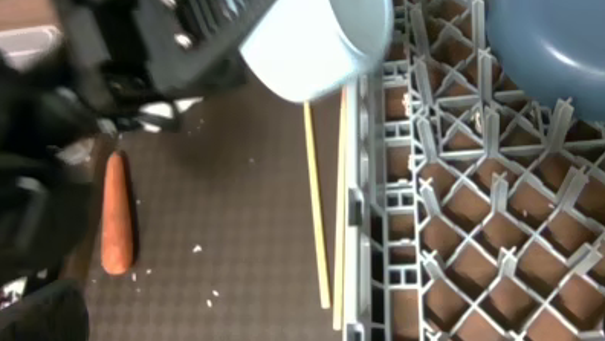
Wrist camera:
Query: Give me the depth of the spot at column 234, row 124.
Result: 0.538 m
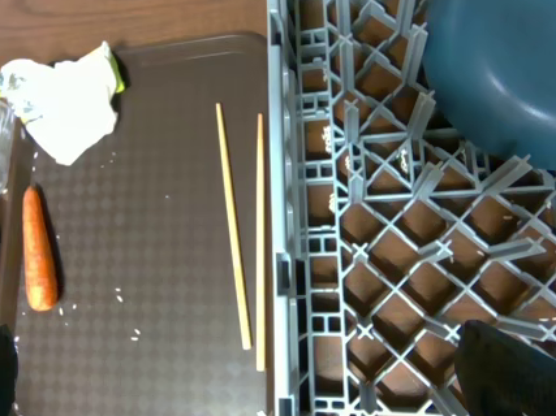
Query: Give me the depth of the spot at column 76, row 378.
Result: 0.401 m
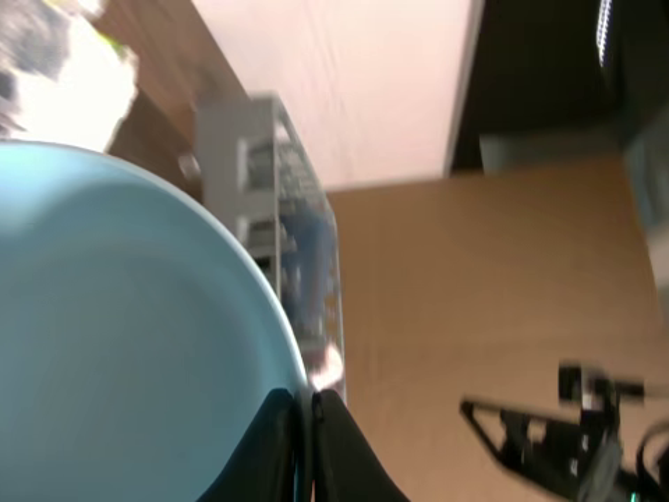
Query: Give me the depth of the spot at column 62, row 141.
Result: 0.281 m
